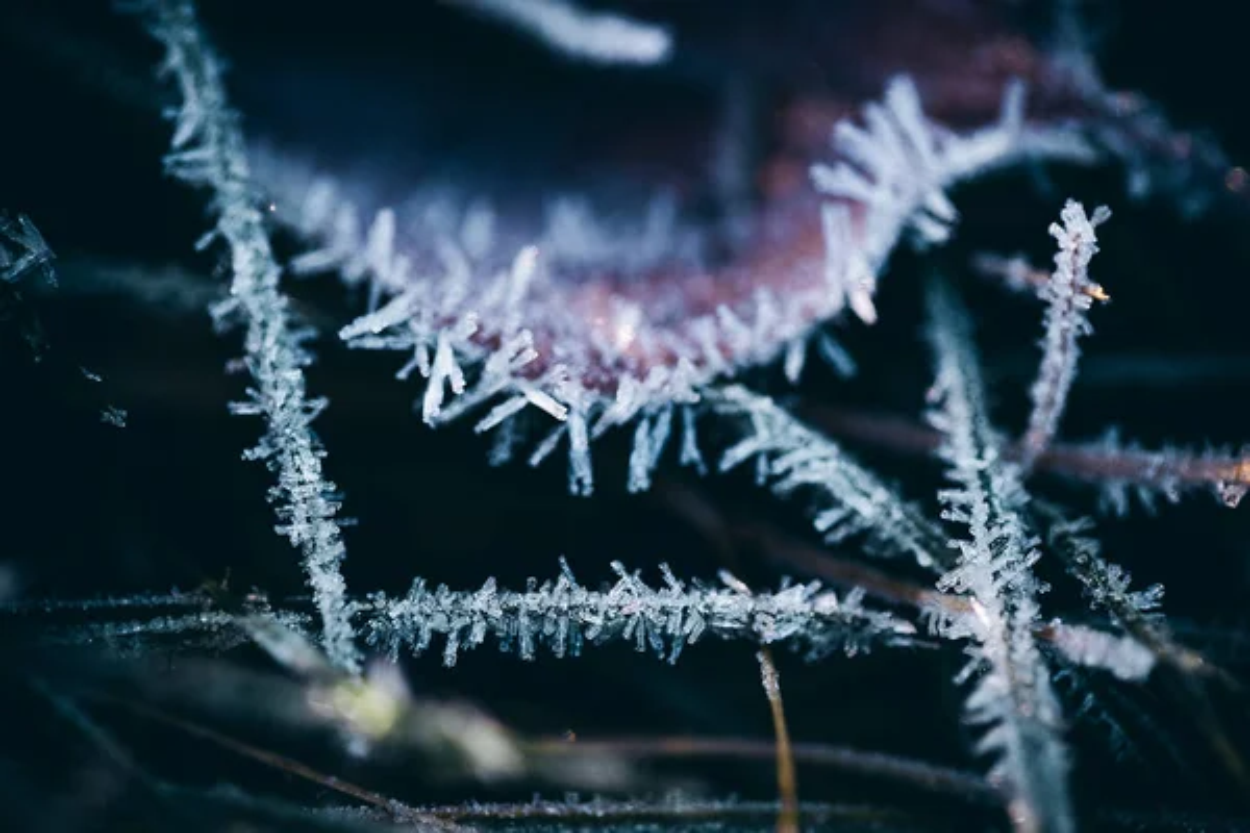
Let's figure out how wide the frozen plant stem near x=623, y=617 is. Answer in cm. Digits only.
0.3
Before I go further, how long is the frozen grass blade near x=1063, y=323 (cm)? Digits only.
1.1
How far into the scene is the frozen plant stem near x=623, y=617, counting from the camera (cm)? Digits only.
4.5
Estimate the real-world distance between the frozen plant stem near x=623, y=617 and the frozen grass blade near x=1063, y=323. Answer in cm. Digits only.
2.3
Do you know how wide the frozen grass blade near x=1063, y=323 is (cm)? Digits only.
0.2
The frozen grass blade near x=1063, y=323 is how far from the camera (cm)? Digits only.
4.9
